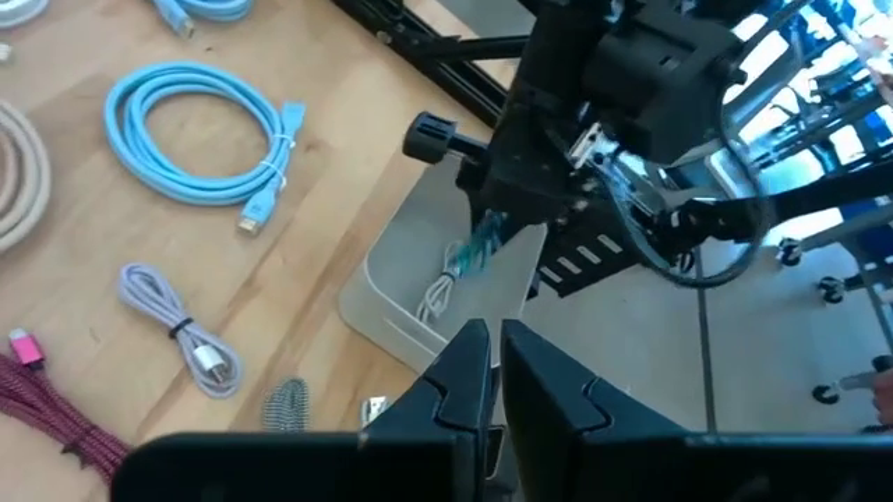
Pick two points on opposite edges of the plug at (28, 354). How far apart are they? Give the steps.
Physical span ~ 2.8 cm
Endpoints: (16, 328), (36, 369)
Apparent span = sqrt((36 - 16)**2 + (369 - 328)**2) = 46 px
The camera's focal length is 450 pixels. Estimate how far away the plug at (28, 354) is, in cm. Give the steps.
Depth = focal length * physical span / apparent span = 450 * 2.8 / 46 = 27.4 cm
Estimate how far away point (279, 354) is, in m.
0.344
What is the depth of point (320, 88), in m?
0.487
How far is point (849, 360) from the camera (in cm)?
315.4
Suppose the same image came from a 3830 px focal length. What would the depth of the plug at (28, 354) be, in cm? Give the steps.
Depth = focal length * physical span / apparent span = 3830 * 2.8 / 46 = 233.1 cm
